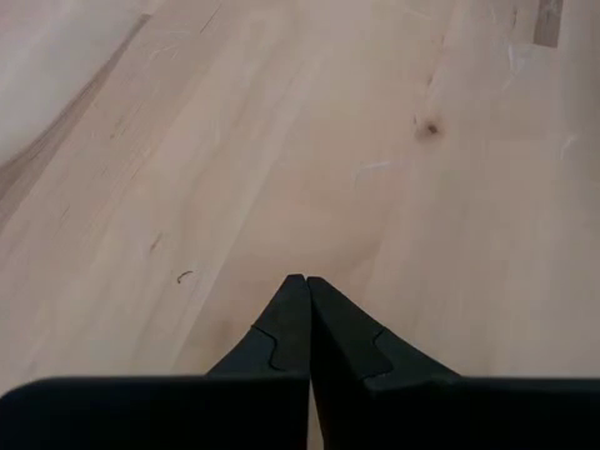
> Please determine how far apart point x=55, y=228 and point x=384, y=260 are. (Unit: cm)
10.6
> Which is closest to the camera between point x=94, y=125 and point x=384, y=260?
point x=384, y=260
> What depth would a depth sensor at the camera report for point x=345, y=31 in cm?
17.0
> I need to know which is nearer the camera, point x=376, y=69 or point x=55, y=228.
point x=55, y=228
